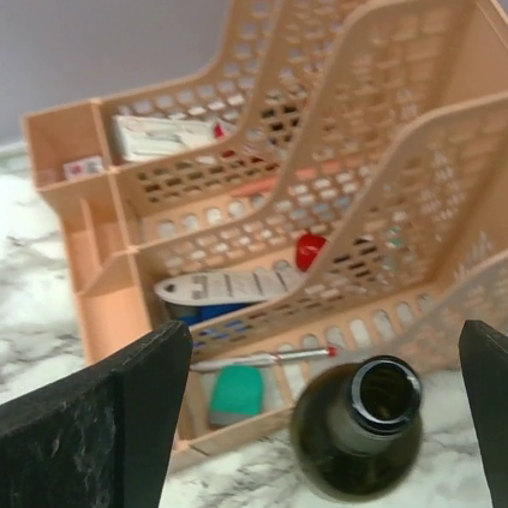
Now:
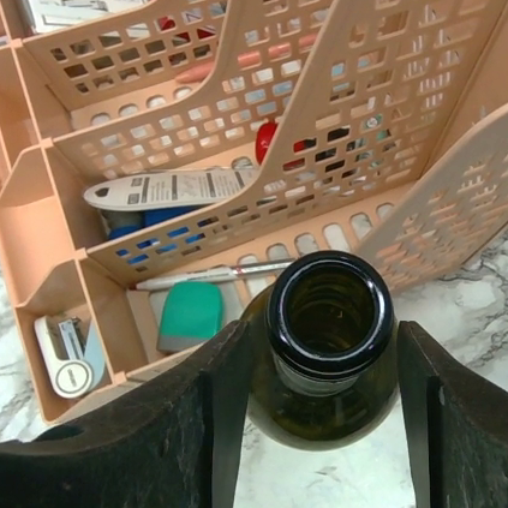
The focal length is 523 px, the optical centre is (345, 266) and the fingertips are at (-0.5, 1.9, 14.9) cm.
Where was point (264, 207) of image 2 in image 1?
[303, 304]
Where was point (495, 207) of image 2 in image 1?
[493, 314]
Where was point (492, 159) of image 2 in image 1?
[490, 284]
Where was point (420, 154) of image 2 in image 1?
[432, 264]
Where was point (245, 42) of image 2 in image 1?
[295, 174]
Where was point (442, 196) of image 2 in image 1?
[453, 309]
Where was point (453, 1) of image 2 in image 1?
[455, 152]
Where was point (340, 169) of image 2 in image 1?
[367, 276]
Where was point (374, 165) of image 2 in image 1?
[394, 272]
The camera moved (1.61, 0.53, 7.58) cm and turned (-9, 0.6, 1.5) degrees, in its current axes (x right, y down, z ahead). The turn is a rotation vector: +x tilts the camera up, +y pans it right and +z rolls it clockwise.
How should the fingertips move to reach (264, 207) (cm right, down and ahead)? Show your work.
In image 1: (303, 304)
Lens distortion: small
Corrected for the turn = (303, 304) rotated by (9, -0.6, -1.5) degrees = (297, 223)
Parallax in x = 297 - 264 = 33 px
Pixels from centre = 297 - 345 = -48 px
Depth = (focal length * move right - pixels from centre * move ahead) / parallax = (523 * 1.61 - (-48) * 7.58) / 33 = (842.03 - (-363.84)) / 33 = 1205.87 / 33 = 36.5 cm
Right of the camera = (x - centre x) * depth / focal length = (264 - 345) * 36.5 / 523 = -5.7 cm
Down from the camera = (y - centre y) * depth / focal length = (207 - 266) * 36.5 / 523 = -4.1 cm
From the fingertips = (right, down, depth) - fingertips = (-5.7, -4.1, 36.5) - (-0.5, 1.9, 14.9) = (-5.2, -6.0, 21.6) cm
Between the fingers? no
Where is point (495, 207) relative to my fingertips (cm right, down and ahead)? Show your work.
In image 1: (493, 314)
Lens distortion: small
Corrected for the turn = (493, 314) rotated by (9, -0.6, -1.5) degrees = (487, 228)
Parallax in y = 228 - 207 = 21 px
Pixels from centre = 228 - 266 = -38 px
Depth = (focal length * move down - pixels from centre * move ahead) / parallax = (523 * 0.53 - (-38) * 7.58) / 21 = (277.19 - (-288.04)) / 21 = 565.23 / 21 = 26.9 cm
Right of the camera = (x - centre x) * depth / focal length = (495 - 345) * 26.9 / 523 = 7.7 cm
Down from the camera = (y - centre y) * depth / focal length = (207 - 266) * 26.9 / 523 = -3.0 cm
From the fingertips = (right, down, depth) - fingertips = (7.7, -3.0, 26.9) - (-0.5, 1.9, 14.9) = (8.2, -4.9, 12.0) cm
Between the fingers? no
